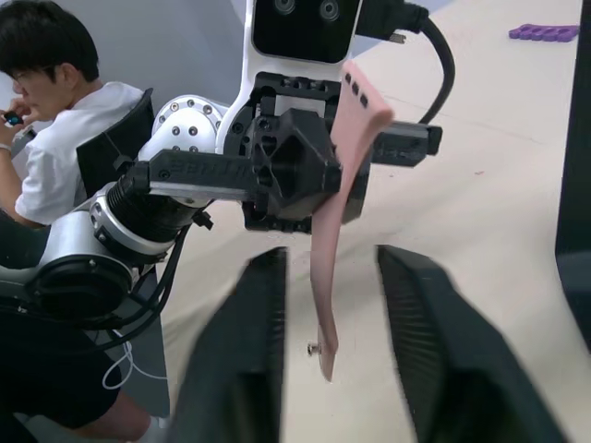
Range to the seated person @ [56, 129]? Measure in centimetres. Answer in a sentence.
I'd say 88.6 centimeters.
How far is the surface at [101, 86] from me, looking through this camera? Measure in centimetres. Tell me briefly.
Maybe 95.1 centimeters.
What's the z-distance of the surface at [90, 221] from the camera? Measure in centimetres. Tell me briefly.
Roughly 26.3 centimeters from the viewpoint.
